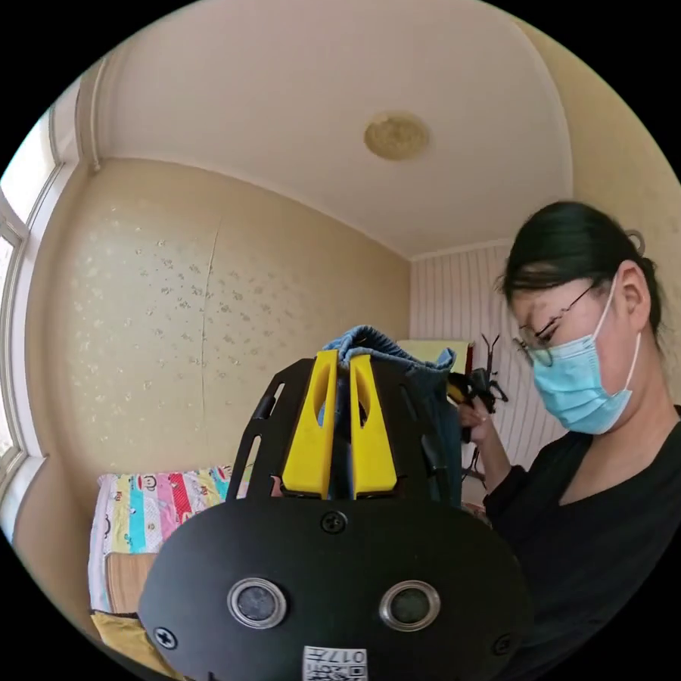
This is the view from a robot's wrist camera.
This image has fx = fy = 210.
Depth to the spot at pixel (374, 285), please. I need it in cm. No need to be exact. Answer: 256 centimetres
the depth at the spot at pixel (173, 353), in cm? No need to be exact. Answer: 129 centimetres
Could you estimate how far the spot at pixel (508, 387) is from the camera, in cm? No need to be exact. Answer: 196 centimetres
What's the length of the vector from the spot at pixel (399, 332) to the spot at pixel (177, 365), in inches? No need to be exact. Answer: 102 inches
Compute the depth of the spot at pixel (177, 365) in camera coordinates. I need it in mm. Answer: 1307 millimetres
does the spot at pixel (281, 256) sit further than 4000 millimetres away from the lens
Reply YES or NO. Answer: NO
